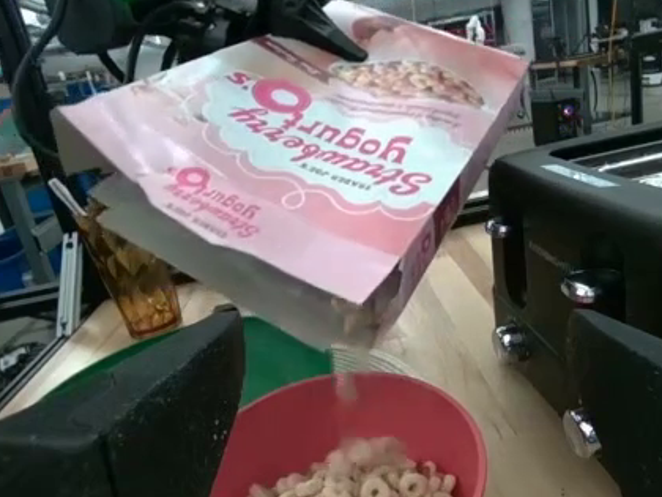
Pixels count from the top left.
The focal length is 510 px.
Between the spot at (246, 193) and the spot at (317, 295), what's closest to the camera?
The spot at (317, 295).

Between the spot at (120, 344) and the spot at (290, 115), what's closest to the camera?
The spot at (290, 115).

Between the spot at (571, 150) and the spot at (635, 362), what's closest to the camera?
The spot at (635, 362).

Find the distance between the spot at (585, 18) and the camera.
Approx. 469.0 centimetres.

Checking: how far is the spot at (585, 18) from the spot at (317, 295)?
Approx. 555.5 centimetres.

